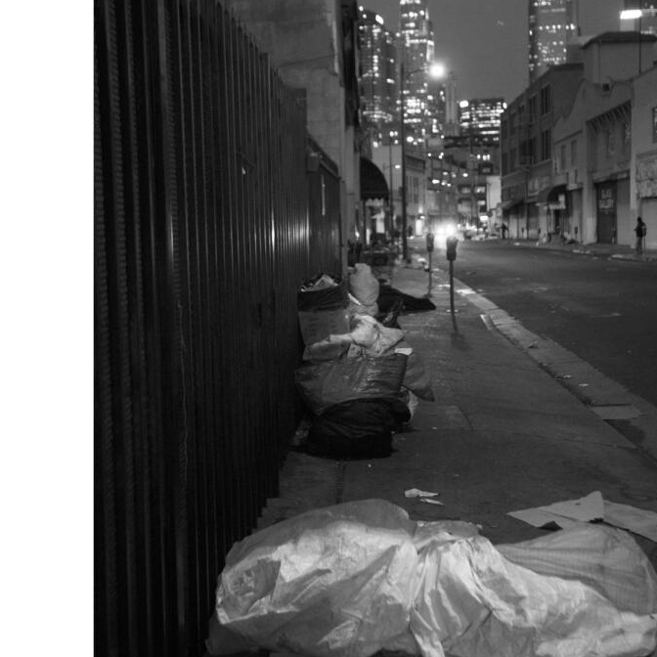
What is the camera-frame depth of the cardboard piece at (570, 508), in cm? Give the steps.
Edges: (544, 511), (602, 494)
Physical span parallel to the image plane ≈ 34.7 cm
Span in the image = √((602 - 544)² + (511 - 494)²) = 60 px
Focal length ≈ 830 px
Depth = focal length · physical span / span in the image = 830 · 34.7 / 60 = 480.0 cm
